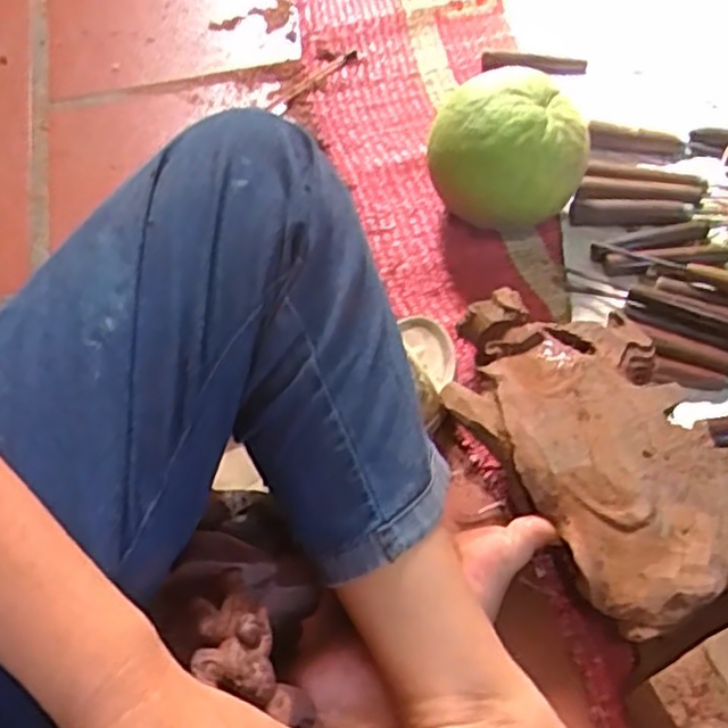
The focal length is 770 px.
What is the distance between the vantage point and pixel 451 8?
3.030ft

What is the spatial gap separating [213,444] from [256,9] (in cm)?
69.1

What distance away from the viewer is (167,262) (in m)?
0.414

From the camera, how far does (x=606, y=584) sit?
454mm

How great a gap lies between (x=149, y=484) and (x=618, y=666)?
31.6cm

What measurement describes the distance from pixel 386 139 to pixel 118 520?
0.546 metres

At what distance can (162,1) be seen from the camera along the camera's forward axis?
96.4cm

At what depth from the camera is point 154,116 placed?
2.764ft

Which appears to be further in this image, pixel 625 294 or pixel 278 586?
pixel 625 294

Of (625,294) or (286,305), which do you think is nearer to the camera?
(286,305)

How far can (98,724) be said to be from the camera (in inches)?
11.78

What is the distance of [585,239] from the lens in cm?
69.9

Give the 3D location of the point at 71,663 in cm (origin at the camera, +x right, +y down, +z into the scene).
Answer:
(-11.5, 11.7, 30.3)

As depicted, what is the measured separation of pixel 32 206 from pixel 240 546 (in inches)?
18.66

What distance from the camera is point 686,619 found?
0.439 metres

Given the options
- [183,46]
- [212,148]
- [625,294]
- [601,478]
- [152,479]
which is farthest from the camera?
[183,46]

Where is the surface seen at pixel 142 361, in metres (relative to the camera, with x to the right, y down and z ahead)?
(-0.115, -0.001, 0.402)

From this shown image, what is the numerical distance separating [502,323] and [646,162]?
27.7cm

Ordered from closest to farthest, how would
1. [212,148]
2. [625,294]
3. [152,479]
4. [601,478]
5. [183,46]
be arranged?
[152,479], [212,148], [601,478], [625,294], [183,46]

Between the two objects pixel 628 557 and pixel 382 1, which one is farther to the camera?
pixel 382 1

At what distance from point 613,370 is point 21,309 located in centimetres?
37.7

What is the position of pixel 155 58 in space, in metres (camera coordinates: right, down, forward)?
(-0.242, -0.354, 0.895)

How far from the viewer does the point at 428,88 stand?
0.862m
